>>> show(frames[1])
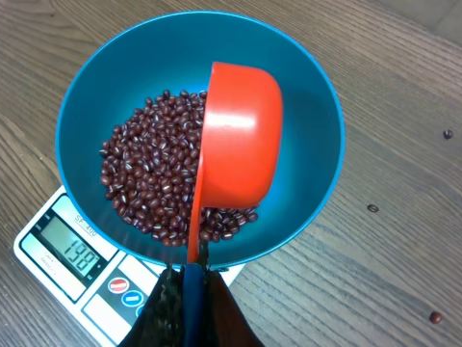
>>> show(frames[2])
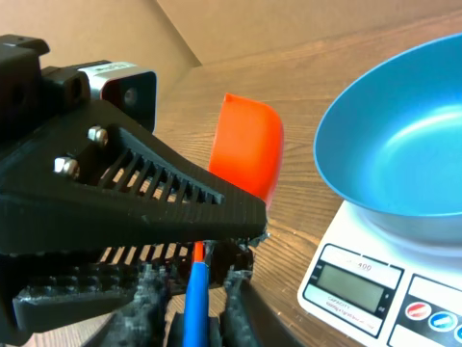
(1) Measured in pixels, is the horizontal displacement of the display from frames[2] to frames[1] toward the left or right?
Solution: left
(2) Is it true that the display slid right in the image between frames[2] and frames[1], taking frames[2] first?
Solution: no
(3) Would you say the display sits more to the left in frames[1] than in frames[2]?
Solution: yes
